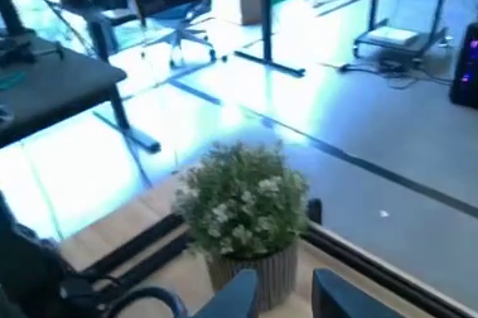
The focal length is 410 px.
Input: Would you say the potted plant at pixel x=242, y=215 is less than 60 centimetres from the gripper's fingertips?
Output: Yes
